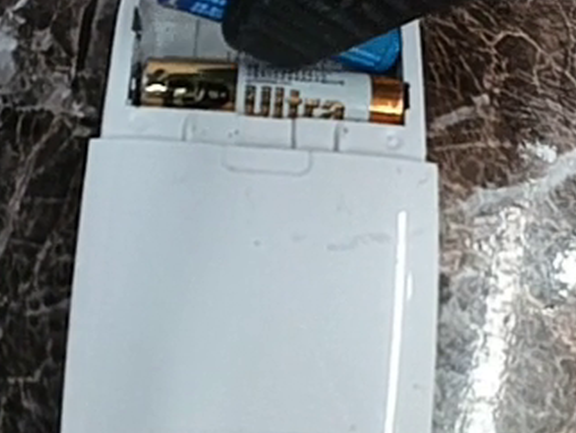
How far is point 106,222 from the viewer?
8.6 centimetres

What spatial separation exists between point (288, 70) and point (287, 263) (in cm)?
3.1

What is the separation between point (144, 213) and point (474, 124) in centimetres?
6.5

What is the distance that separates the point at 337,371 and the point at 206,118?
0.042m

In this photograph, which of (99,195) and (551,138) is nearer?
(99,195)

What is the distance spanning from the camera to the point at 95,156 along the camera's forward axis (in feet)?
0.290

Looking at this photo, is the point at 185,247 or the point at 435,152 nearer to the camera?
the point at 185,247

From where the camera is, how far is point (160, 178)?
8.8 centimetres

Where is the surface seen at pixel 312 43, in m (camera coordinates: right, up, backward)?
(0.004, 0.024, -0.085)

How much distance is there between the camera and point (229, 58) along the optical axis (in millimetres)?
97

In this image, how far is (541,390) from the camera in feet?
0.345

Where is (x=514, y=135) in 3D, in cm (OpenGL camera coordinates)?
(4.4, 1.6, -11.4)

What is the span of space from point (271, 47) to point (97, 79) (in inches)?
1.62

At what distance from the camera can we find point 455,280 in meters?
0.108

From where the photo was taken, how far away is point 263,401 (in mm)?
82

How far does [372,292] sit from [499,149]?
4.5 centimetres

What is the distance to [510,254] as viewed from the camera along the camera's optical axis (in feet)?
0.359

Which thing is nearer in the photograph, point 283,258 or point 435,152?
point 283,258

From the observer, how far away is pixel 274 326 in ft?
0.278

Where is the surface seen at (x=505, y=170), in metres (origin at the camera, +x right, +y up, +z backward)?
(0.042, 0.009, -0.113)
